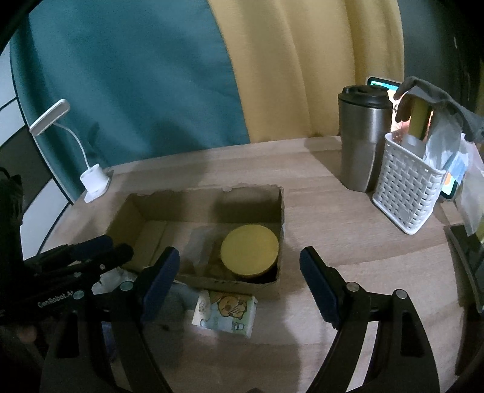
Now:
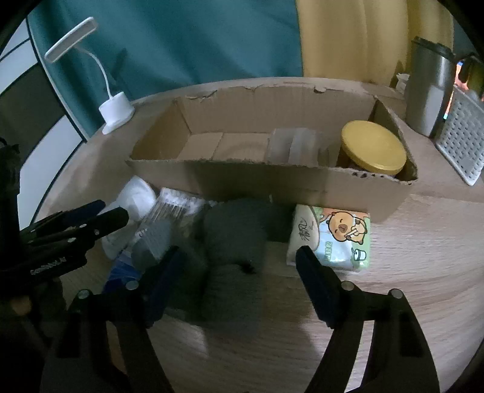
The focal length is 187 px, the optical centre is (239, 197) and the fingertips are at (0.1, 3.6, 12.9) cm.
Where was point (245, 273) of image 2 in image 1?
[165, 330]
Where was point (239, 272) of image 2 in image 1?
[160, 330]
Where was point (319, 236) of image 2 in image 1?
[211, 312]
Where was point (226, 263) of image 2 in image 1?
[154, 324]
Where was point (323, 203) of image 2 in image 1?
[218, 289]
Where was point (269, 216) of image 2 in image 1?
[185, 296]
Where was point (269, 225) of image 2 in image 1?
[184, 301]
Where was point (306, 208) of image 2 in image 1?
[206, 293]
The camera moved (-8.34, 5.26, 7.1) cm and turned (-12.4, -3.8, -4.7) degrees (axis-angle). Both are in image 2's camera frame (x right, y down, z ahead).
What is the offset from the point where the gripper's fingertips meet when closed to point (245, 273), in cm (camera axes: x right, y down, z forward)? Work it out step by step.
In image 1: (165, 330)
Lens distortion: too large to triangulate
Estimated depth ≈ 11.3 cm
Right of the camera ≈ 0.4 cm
Down from the camera ≈ 4.9 cm
From the fingertips = (right, down, depth) − fingertips = (0.4, 4.9, 11.3) − (0.1, 3.6, 12.9) = (0.3, 1.3, -1.6) cm
Between the fingers? yes
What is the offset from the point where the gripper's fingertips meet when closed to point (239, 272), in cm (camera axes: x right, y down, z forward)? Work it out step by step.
In image 1: (160, 330)
Lens distortion: too large to triangulate
Estimated depth ≈ 11.2 cm
Right of the camera ≈ 0.0 cm
Down from the camera ≈ 4.8 cm
From the fingertips = (right, down, depth) − fingertips = (0.0, 4.8, 11.2) − (0.1, 3.6, 12.9) = (-0.1, 1.2, -1.7) cm
Between the fingers? yes
